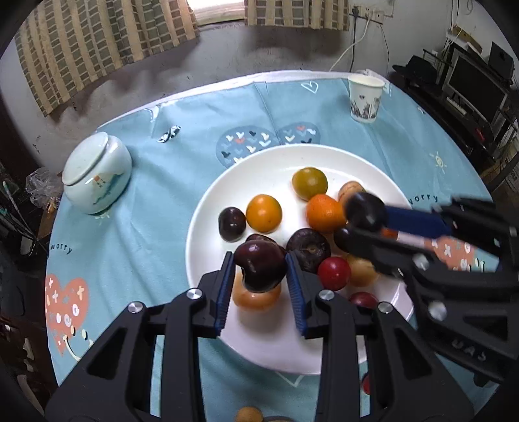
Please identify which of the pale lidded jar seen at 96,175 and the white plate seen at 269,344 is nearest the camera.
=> The white plate.
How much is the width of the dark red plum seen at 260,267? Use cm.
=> 2.8 cm.
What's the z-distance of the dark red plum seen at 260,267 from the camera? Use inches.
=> 4.2 in.
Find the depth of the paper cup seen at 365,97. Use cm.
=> 27.4 cm.
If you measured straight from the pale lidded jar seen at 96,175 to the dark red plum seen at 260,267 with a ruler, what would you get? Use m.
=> 0.258 m.
